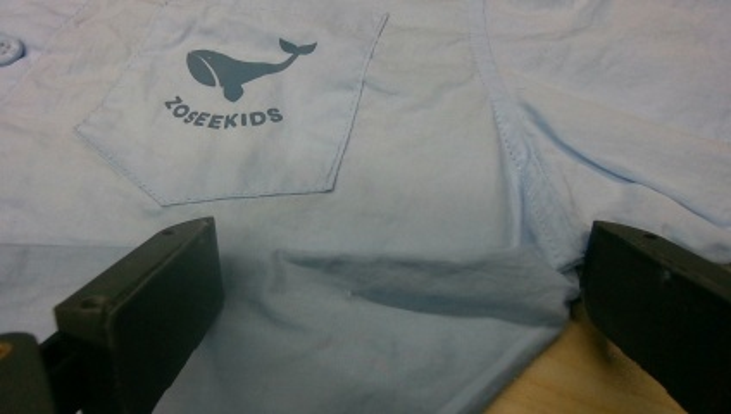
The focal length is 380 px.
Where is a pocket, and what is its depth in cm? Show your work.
Pixel: (233, 104)
Endpoints: (104, 102), (357, 102)
Size in pixels = 357 − 104 = 253 px
Physical size ≈ 11.6 cm
Depth = focal length × physical size ÷ size in pixels = 380 × 11.6 ÷ 253 = 17.4 cm
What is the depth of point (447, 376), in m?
0.089
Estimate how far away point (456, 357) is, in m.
0.091
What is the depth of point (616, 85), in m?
0.165
